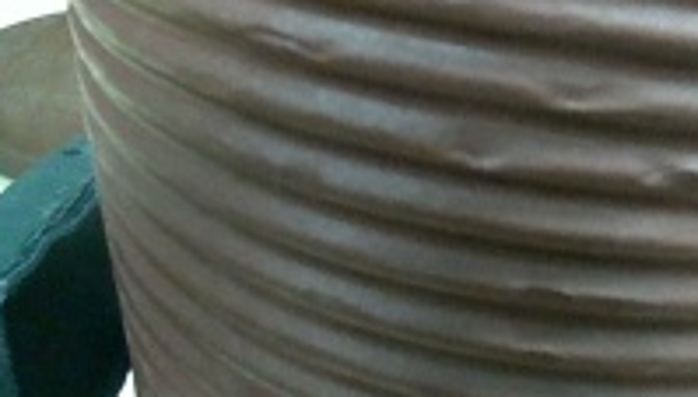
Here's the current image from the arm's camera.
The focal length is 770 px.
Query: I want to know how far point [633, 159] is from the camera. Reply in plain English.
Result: The camera sees point [633, 159] at a depth of 4.5 centimeters.
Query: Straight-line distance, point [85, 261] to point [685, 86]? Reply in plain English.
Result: The estimated distance from point [685, 86] to point [85, 261] is 5.8 centimeters.
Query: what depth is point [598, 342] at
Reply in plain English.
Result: The distance between the lens and point [598, 342] is 4.9 centimeters.
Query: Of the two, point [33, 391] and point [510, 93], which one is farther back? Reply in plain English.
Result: Out of point [33, 391] and point [510, 93], the one further from the camera is point [33, 391].
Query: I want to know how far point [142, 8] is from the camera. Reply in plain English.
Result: Relative to the camera, point [142, 8] sits at a depth of 5.2 centimeters.
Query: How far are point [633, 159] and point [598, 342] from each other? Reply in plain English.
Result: The 3D distance between point [633, 159] and point [598, 342] comes to 1.2 centimeters.
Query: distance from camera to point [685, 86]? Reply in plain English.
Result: The z-distance from the camera to point [685, 86] is 4.4 centimeters.
